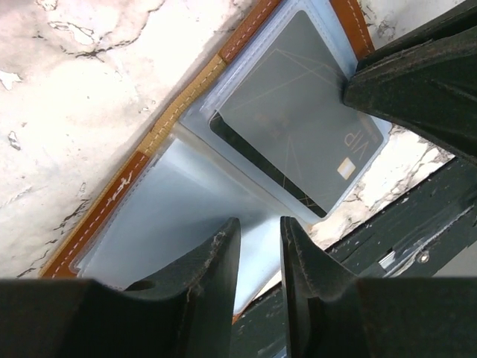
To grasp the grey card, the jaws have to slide right.
